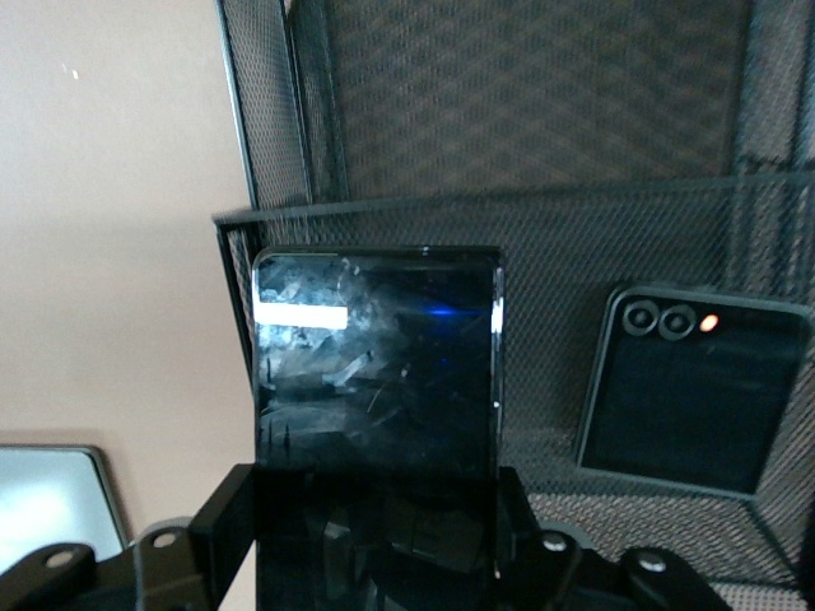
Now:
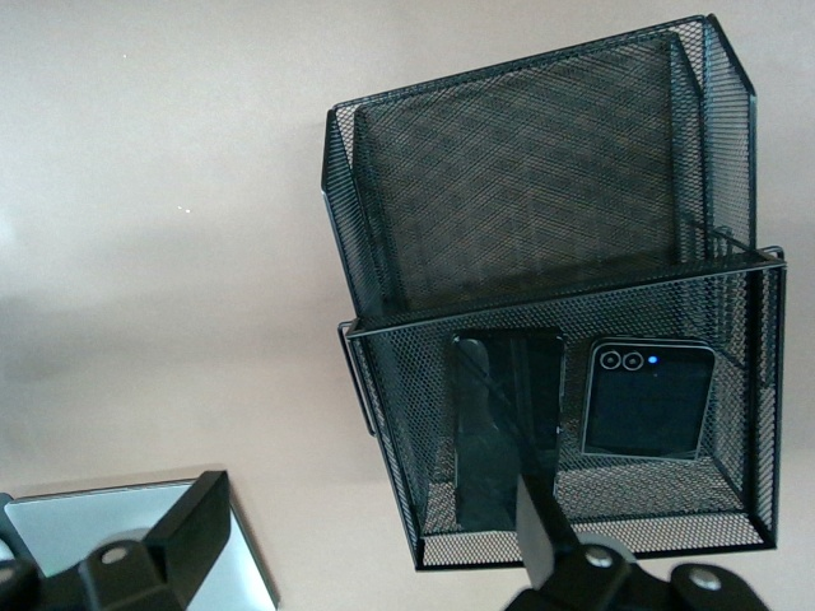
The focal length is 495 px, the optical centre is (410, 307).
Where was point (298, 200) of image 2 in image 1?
[225, 76]
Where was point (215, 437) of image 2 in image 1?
[92, 393]
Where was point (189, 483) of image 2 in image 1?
[51, 449]
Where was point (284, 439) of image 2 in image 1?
[179, 407]
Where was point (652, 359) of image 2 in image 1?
[708, 323]
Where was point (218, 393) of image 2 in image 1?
[99, 335]
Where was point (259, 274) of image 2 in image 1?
[164, 176]
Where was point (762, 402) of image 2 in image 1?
out of view
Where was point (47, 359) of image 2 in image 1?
out of view
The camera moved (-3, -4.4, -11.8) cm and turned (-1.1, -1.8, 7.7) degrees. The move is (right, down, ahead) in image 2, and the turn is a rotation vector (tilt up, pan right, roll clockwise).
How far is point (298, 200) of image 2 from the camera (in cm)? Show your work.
In image 1: (225, 76)
Lens distortion: small
Without the rotation = (225, 76) rotated by (1.1, 1.8, -7.7) degrees = (211, 93)
Parallax in y = 93 - 200 = -107 px
Pixels from centre = 93 - 307 = -214 px
Depth = (focal length * move down - pixels from centre * move ahead) / parallax = (495 * (-4.4) - (-214) * (-11.8)) / (-107) = (-2178 - 2525.2) / (-107) = -4703.2 / (-107) = 44.0 cm
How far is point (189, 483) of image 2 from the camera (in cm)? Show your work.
In image 1: (51, 449)
Lens distortion: small
Without the rotation = (51, 449) rotated by (1.1, 1.8, -7.7) degrees = (97, 480)
Parallax in x = 97 - 189 = -92 px
Pixels from centre = 97 - 410 = -313 px
Depth = (focal length * move right - pixels from centre * move ahead) / parallax = (495 * (-3) - (-313) * (-11.8)) / (-92) = (-1485 - 3693.4) / (-92) = -5178.4 / (-92) = 56.3 cm
